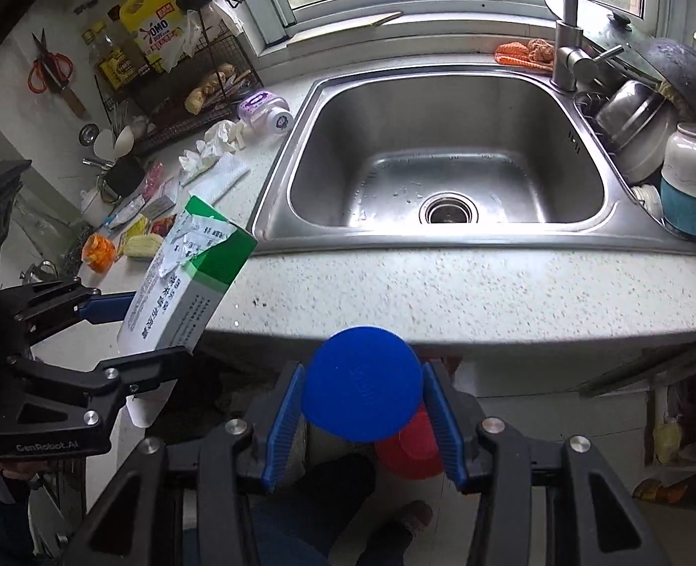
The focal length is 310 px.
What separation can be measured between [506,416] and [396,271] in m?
0.806

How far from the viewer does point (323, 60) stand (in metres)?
0.522

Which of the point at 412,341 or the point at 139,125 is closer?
the point at 412,341

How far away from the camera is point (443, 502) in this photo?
72.3cm

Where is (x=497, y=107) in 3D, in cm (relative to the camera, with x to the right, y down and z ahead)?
(27.5, -33.1, 44.9)

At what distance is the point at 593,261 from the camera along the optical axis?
218mm

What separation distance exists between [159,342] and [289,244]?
0.197m

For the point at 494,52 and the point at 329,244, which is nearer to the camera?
the point at 329,244

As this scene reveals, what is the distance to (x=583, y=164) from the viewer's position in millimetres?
295

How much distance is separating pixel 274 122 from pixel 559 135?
1.453 ft

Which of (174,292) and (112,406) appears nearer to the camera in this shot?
(112,406)

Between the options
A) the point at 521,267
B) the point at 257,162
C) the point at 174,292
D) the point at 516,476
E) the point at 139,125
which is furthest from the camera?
the point at 139,125

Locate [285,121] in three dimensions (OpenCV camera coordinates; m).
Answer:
(-0.097, -0.246, 0.411)

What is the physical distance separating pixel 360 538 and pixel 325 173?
1.034m

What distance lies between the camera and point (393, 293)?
26.4 cm

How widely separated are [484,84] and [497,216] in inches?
9.86

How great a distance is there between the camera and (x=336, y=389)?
4.15 inches

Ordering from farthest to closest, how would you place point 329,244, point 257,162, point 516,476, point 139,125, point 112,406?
1. point 139,125
2. point 257,162
3. point 329,244
4. point 112,406
5. point 516,476

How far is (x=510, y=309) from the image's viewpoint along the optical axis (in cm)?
22.7

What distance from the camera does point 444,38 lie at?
431 millimetres

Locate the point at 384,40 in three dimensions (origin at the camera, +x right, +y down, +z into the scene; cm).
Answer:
(6.6, -48.9, 46.5)

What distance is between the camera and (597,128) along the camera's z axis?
0.290 m

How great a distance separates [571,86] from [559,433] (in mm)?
944
